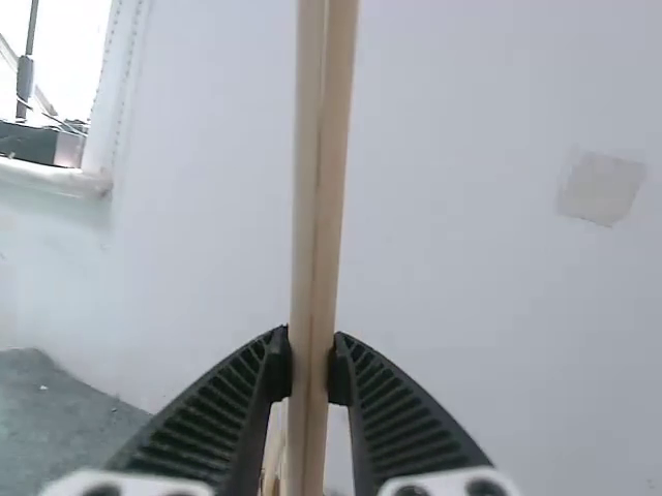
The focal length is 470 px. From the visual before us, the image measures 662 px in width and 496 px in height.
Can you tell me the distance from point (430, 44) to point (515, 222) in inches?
7.32

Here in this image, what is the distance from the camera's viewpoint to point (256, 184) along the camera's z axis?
0.53 metres

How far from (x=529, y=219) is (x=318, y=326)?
346 mm

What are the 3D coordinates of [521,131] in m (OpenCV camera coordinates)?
(0.159, -0.103, 0.413)

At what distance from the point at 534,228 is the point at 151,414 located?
0.50 metres

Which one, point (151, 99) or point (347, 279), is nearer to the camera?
point (347, 279)

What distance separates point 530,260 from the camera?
0.41 m

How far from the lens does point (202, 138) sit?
0.55 meters

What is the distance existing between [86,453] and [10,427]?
9.0cm

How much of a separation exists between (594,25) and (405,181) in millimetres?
201

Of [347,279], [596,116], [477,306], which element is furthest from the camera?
[347,279]

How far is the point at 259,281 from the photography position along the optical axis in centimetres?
53.0

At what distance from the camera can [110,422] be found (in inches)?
21.84

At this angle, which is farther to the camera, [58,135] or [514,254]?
[58,135]

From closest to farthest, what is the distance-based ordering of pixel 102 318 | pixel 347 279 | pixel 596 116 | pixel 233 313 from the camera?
pixel 596 116
pixel 347 279
pixel 233 313
pixel 102 318

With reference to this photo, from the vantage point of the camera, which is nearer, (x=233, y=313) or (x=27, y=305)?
(x=233, y=313)

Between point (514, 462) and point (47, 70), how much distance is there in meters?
0.80

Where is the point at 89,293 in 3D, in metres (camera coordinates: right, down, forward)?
(-0.340, 0.061, 0.633)

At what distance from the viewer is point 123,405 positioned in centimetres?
59.8

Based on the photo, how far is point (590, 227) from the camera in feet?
1.29

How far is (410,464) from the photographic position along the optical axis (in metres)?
0.08

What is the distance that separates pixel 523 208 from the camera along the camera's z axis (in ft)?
1.36

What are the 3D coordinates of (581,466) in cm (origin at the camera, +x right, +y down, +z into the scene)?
(20.9, 19.0, 40.7)
